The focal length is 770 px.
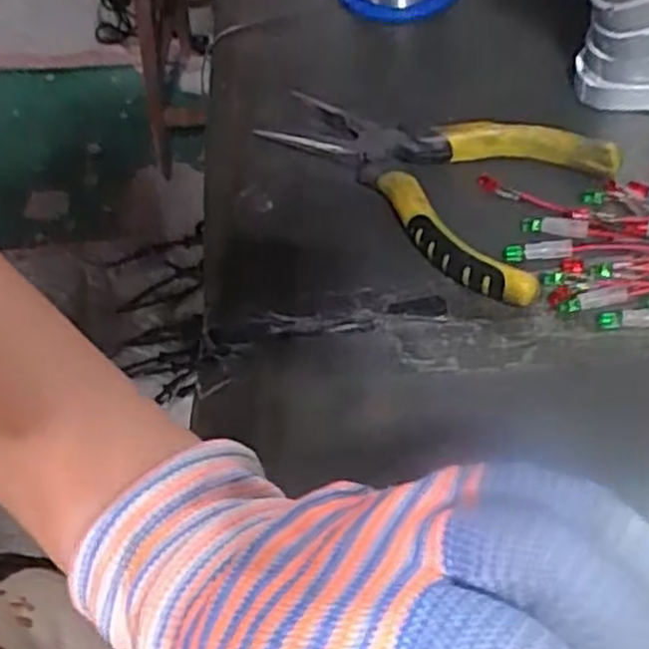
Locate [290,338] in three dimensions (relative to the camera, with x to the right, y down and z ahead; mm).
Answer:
(-12, 6, 297)

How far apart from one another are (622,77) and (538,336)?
5.43 inches

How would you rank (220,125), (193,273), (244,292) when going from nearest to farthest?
(244,292)
(220,125)
(193,273)

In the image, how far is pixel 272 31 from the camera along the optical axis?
0.417 meters

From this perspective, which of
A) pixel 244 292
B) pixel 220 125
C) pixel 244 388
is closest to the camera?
pixel 244 388

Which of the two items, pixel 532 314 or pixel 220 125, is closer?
pixel 532 314

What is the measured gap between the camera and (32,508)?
21.8 centimetres

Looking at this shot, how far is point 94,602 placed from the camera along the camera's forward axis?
0.654 feet

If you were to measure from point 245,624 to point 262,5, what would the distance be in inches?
14.00

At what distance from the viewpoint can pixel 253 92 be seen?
0.377 metres

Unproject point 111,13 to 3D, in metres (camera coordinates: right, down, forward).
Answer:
(-0.483, -0.708, 1.856)

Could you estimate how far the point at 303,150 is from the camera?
356 millimetres

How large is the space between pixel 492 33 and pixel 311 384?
0.238 meters

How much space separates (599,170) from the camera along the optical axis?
322 mm

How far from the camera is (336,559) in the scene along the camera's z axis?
157 millimetres

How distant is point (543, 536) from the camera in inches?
5.89

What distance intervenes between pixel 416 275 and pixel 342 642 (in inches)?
7.40

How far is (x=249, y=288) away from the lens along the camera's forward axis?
0.316 m

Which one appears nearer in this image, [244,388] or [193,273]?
[244,388]

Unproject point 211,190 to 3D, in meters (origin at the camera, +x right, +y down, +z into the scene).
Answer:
(-0.048, -0.058, 0.344)

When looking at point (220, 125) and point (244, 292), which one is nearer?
point (244, 292)

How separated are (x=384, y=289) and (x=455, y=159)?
7.6 cm

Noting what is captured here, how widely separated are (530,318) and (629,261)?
0.150ft
